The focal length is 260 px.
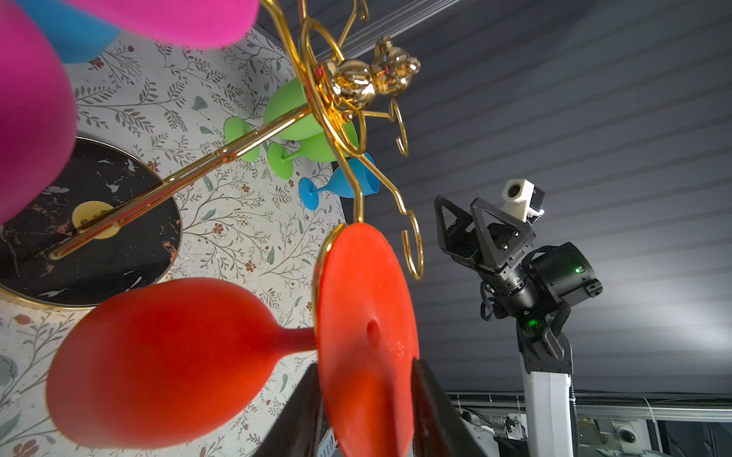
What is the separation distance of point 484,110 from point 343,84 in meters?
0.644

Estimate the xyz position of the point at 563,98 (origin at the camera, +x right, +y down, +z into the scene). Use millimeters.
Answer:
(456, -283, 592)

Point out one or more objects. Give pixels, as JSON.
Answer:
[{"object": "red wine glass", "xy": [166, 356]}]

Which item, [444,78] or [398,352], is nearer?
[398,352]

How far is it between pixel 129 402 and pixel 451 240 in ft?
1.228

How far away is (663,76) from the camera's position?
528mm

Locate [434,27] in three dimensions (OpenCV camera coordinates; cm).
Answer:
(18.0, -49.5, 67.3)

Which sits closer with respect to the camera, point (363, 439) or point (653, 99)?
point (363, 439)

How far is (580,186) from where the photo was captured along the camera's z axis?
0.600m

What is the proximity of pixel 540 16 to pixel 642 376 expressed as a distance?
82.9 cm

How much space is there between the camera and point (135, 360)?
10.7 centimetres

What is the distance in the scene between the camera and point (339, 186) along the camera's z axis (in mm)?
550

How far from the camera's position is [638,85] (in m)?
0.543

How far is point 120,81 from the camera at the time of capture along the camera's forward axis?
303 millimetres

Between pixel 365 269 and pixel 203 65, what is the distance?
0.490 m

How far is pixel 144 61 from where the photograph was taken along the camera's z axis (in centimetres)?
33.2

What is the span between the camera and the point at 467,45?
649 millimetres

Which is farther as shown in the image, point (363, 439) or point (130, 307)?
point (130, 307)
